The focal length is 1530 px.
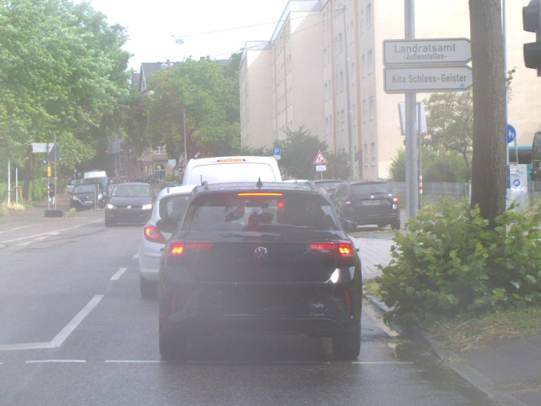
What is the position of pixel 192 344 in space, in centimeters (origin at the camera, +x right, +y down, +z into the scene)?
(-66, 119, 1288)

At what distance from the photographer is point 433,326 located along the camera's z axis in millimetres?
15030

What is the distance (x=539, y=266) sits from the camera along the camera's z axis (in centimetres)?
1499

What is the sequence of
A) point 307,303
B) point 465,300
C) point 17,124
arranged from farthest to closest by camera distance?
point 17,124 > point 465,300 > point 307,303

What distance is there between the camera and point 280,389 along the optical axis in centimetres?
1251

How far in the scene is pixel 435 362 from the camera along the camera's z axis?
15075mm

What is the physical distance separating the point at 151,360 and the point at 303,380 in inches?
50.8

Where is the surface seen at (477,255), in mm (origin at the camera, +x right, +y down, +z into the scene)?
(2037, 510, 15174)

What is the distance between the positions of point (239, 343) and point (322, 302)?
0.77m

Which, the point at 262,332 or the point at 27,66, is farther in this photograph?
the point at 27,66

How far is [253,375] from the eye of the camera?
1269cm

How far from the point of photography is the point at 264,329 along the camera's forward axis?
42.1ft

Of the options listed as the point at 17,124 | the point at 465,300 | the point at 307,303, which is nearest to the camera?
the point at 307,303

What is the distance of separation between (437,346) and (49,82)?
58.5 m

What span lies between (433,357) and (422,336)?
19.2 inches

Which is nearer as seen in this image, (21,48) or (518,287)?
(518,287)

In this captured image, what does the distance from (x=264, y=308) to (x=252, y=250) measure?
492 millimetres

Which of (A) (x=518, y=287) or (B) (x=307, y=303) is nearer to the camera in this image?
(B) (x=307, y=303)

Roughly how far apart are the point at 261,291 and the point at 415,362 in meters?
3.15

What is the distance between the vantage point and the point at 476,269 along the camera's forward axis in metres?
14.6

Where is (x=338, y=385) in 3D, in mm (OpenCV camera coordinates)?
(545, 1459, 12364)

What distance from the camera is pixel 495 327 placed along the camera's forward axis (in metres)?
14.2

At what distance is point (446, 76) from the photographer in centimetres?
2115
